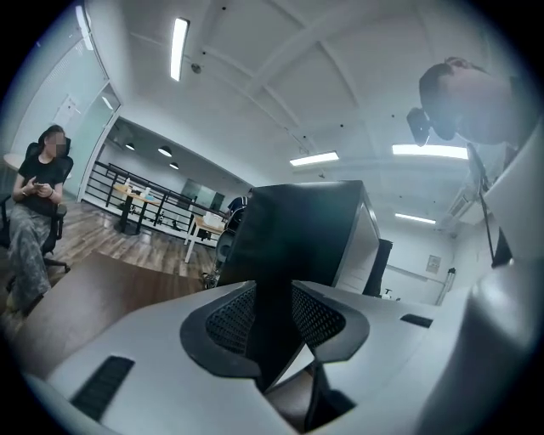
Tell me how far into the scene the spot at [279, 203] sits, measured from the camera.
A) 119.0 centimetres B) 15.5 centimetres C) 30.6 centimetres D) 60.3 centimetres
C)
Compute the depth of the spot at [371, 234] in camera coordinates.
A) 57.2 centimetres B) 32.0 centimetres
B)
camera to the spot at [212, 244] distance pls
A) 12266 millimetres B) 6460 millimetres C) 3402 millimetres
C)
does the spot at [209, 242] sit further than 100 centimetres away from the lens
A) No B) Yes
B)
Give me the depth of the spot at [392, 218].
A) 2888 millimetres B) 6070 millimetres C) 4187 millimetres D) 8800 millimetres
C)
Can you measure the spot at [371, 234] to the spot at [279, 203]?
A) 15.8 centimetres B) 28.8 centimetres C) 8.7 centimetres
B)
